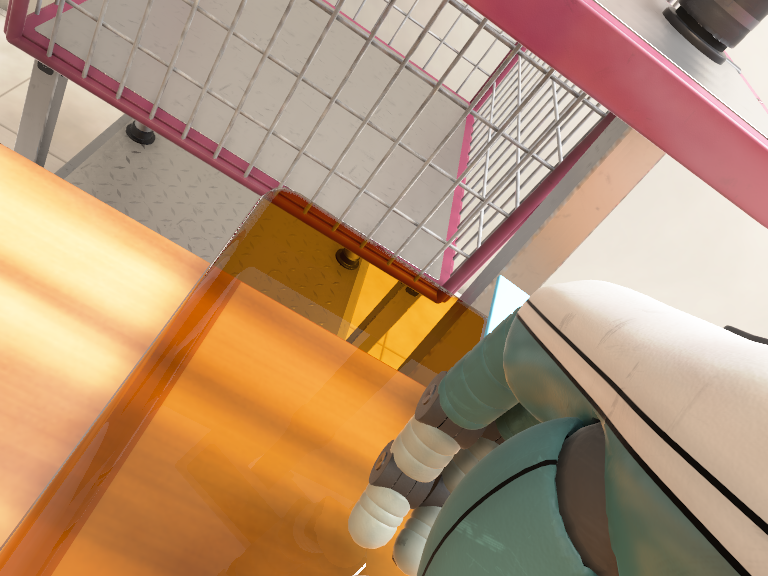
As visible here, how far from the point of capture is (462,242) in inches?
61.06

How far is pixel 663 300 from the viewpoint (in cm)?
155.7

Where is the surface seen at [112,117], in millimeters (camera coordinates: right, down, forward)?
(-583, -366, 1352)

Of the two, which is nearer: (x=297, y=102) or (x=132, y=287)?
(x=132, y=287)

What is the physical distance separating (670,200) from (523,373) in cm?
142.3

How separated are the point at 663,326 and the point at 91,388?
167 millimetres

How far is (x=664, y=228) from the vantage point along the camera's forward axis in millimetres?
1434

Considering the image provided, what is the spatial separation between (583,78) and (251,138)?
456 mm

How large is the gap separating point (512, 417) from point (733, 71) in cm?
34.4

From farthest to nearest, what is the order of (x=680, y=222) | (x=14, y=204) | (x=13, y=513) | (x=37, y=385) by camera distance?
(x=680, y=222), (x=14, y=204), (x=37, y=385), (x=13, y=513)

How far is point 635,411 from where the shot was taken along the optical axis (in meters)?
0.08

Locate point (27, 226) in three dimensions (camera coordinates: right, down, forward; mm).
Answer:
(-123, -21, 217)

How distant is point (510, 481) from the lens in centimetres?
8.9

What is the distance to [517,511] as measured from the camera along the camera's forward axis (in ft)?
0.28

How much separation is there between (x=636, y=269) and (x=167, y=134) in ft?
4.00

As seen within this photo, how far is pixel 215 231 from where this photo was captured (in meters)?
1.09

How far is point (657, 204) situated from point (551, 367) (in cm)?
142.9

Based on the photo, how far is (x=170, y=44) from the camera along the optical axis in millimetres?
703

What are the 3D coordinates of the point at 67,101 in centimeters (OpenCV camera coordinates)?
(-65.7, -38.7, 130.9)

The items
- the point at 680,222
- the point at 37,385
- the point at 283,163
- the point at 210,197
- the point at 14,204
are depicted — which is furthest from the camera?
the point at 680,222

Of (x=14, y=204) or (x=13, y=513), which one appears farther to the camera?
(x=14, y=204)

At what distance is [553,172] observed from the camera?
57.9cm

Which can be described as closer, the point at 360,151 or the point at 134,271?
the point at 134,271
